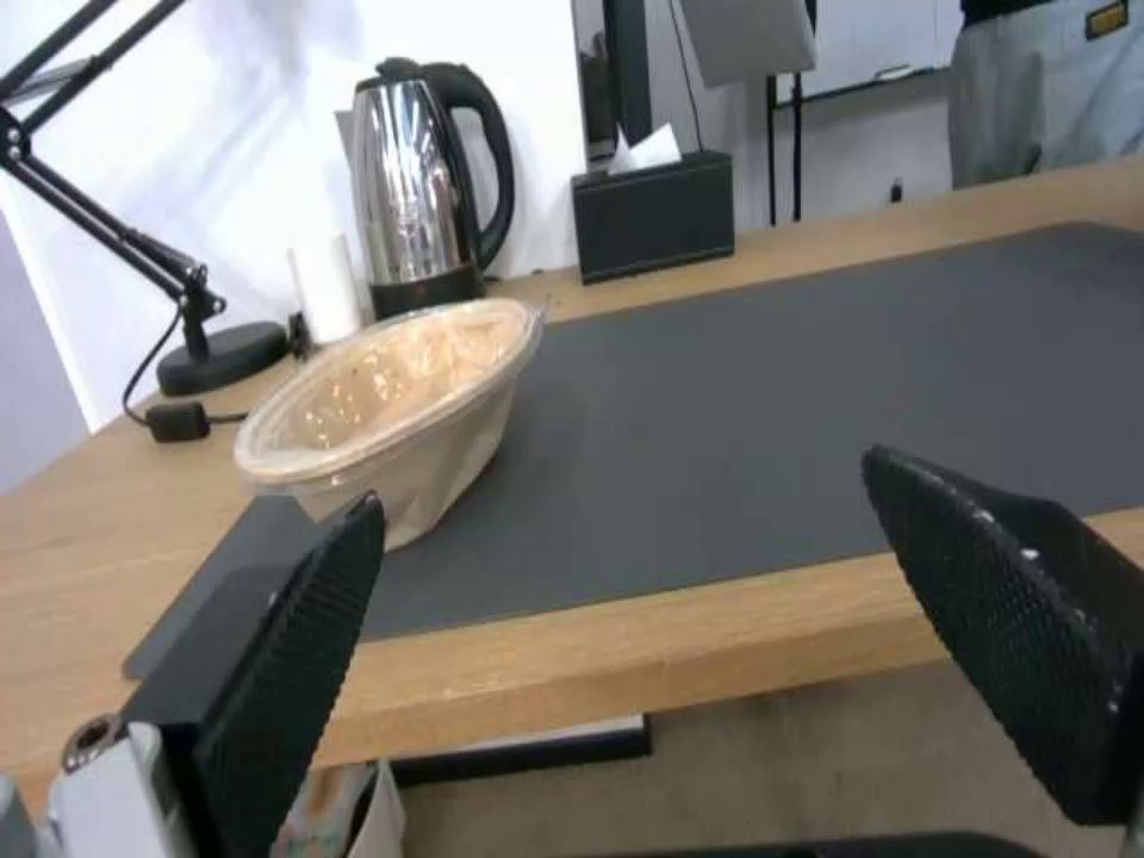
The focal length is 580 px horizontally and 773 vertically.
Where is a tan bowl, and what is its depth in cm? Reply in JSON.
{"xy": [415, 433], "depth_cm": 27.3}
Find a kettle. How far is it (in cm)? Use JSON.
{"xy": [427, 252], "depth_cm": 71.2}
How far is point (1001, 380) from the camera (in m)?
0.351
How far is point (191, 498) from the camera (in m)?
0.432
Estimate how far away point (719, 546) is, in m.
0.273
